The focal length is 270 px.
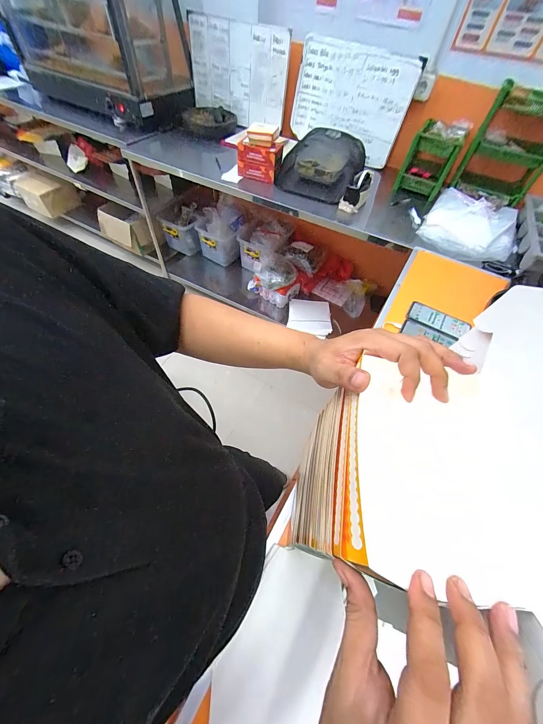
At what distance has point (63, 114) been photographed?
1.756 meters

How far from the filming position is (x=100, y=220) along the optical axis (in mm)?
2079

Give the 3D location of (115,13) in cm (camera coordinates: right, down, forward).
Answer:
(-77.8, -174.1, 135.2)

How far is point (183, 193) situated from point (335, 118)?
1157 millimetres

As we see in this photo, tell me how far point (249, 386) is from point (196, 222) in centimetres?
123.0

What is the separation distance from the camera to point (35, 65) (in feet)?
5.411

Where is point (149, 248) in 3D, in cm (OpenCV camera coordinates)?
(-94.5, -88.0, 210.4)

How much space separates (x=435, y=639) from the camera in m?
0.146

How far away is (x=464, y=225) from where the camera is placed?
3.665 ft

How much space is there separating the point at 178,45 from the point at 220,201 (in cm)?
105.3

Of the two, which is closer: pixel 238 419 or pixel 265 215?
pixel 238 419

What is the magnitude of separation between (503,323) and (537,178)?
4.788 ft

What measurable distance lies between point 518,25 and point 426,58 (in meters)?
0.291

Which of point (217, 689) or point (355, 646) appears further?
point (217, 689)

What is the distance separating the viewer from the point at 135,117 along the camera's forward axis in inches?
61.83

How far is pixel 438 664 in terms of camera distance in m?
0.138

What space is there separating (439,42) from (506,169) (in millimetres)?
583

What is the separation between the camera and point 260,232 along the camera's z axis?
6.219 feet

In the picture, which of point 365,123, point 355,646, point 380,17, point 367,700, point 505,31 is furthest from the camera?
point 365,123

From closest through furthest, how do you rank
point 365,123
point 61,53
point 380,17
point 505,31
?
1. point 505,31
2. point 380,17
3. point 365,123
4. point 61,53

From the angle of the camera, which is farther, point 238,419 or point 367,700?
point 238,419

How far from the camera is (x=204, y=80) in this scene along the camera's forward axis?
1.751 meters

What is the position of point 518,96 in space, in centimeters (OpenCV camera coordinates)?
(91.8, -98.5, 100.7)
